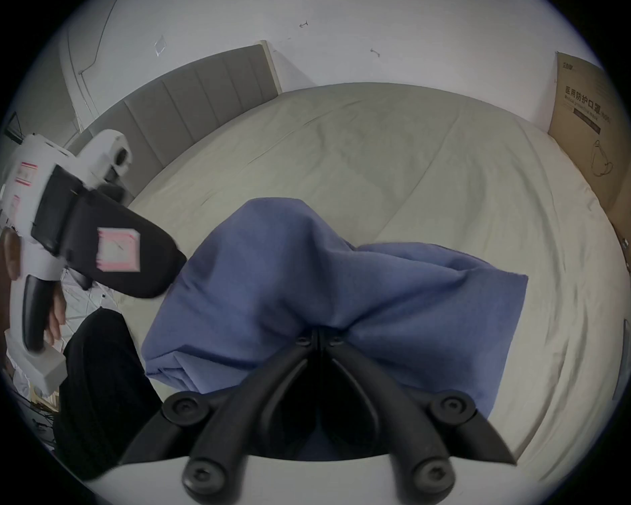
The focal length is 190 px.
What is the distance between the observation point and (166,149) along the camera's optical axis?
1.594 feet

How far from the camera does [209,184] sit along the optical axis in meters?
0.298

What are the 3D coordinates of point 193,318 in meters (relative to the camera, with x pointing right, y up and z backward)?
(-0.091, -0.049, -0.118)

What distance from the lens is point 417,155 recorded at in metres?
0.188

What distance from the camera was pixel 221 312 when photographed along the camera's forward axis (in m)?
0.116

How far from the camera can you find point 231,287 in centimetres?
11.8

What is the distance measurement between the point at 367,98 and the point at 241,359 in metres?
0.529

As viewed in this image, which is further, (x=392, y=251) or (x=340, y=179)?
(x=340, y=179)

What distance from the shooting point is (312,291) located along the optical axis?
110 millimetres

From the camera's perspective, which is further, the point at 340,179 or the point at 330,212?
the point at 340,179

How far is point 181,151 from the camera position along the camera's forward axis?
0.544 meters

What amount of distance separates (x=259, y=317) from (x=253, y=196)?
16.7 centimetres

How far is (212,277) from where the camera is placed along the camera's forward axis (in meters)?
0.123

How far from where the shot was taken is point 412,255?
0.396 feet

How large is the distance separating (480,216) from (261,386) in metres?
0.197

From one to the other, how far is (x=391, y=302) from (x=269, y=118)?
550 mm

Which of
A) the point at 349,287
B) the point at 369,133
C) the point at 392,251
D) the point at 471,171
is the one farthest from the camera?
the point at 369,133

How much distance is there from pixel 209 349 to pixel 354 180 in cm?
20.2

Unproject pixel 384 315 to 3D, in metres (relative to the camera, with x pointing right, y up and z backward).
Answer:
(0.039, -0.036, -0.099)

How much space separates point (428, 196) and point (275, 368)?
17.9cm

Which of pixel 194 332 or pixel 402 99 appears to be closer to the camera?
pixel 194 332

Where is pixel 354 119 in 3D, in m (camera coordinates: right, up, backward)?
(0.069, 0.236, -0.282)

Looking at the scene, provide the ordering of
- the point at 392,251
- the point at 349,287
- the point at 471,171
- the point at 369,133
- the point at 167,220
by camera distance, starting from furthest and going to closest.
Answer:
1. the point at 167,220
2. the point at 369,133
3. the point at 471,171
4. the point at 392,251
5. the point at 349,287
